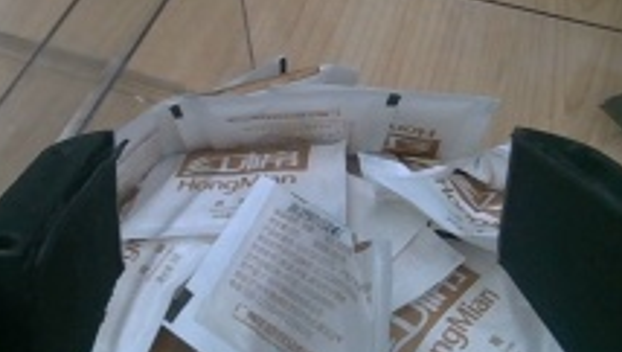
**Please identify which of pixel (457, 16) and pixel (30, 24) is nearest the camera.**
Pixel (457, 16).

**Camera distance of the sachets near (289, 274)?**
16.2 cm.

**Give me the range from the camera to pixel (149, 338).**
16.7 cm.

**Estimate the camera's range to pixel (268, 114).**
19.5 cm.

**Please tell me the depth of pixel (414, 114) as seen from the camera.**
19.5 cm.

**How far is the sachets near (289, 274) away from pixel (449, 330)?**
4.3 cm.

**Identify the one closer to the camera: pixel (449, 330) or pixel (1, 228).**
Pixel (1, 228).

